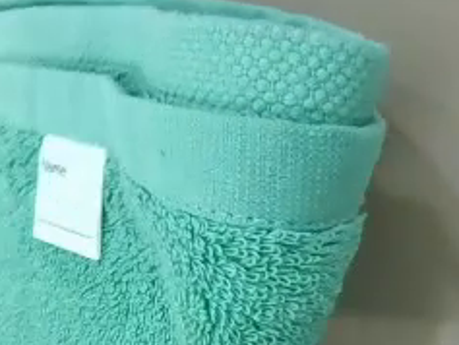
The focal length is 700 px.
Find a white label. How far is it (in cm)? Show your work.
Pixel: (68, 167)
Edges: (66, 249), (72, 143)
Size in pixels = √((72 - 66)² + (249 - 143)²) = 106 px
True size ≈ 2.9 cm
Distance = focal length · true size / size in pixels = 700 · 2.9 / 106 = 19.2 cm
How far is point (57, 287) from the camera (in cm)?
18.8
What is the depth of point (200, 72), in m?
0.135
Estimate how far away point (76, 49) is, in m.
0.177
